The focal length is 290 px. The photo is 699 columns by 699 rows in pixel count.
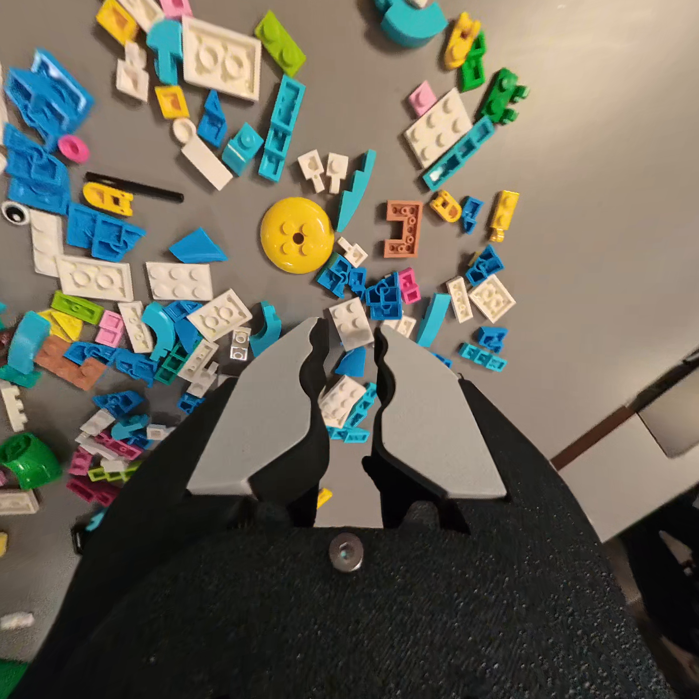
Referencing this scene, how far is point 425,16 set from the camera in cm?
10.0

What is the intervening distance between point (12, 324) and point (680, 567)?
5.757 ft

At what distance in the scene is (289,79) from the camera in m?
0.104

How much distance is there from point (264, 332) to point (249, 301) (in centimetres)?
1.7

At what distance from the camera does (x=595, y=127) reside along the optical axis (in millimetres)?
132

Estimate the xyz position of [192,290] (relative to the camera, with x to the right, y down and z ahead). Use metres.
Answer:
(-0.070, -0.026, 0.130)

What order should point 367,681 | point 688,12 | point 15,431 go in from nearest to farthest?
point 367,681 < point 688,12 < point 15,431

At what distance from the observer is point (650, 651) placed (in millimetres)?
2260

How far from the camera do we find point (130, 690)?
36 millimetres

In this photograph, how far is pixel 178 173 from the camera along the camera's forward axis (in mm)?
114

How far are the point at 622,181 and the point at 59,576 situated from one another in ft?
1.349

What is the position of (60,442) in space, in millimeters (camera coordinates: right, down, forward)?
(-153, 49, 155)

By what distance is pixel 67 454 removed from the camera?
159 mm

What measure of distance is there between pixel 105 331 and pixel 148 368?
0.024 metres

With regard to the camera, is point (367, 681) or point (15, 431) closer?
point (367, 681)

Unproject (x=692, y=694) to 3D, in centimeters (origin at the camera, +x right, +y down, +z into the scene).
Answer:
(94.6, 95.2, 80.9)

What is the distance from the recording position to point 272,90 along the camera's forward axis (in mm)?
108

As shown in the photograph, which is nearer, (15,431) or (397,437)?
(397,437)

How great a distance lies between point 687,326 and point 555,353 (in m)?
0.096

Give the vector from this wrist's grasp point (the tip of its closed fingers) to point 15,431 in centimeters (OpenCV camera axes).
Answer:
(-17.0, 5.2, 0.6)

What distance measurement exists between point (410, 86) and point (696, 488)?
7.022 ft

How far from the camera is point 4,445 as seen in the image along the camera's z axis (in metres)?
0.141

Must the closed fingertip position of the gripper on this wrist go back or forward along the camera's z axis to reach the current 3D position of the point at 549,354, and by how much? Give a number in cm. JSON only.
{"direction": "forward", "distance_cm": 4.3}

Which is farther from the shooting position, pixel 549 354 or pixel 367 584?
pixel 549 354

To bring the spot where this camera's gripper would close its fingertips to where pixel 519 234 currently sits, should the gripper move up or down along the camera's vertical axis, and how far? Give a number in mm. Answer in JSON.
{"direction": "up", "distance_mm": 48}

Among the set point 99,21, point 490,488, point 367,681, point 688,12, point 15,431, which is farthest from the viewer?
point 15,431

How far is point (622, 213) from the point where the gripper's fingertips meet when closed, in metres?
0.154
